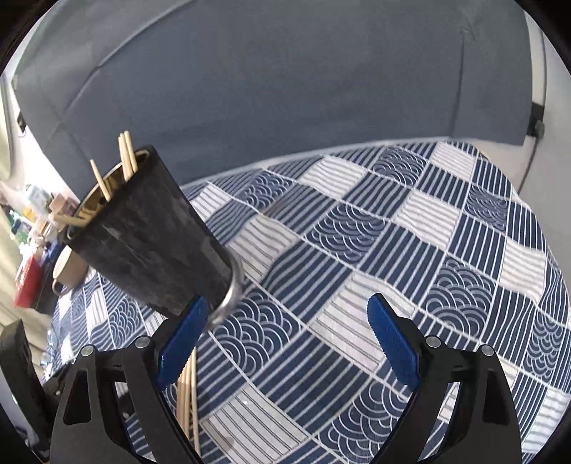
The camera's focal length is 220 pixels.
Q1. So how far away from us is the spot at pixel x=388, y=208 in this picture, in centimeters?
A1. 24.4 centimeters

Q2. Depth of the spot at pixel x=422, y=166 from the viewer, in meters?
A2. 0.268 meters

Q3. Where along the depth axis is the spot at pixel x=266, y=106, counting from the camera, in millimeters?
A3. 285 millimeters

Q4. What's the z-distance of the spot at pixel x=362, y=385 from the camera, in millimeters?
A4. 140 millimeters

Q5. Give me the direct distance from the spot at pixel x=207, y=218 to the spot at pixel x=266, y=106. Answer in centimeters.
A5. 19.5 centimeters

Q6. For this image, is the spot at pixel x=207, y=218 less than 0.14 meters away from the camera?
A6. No

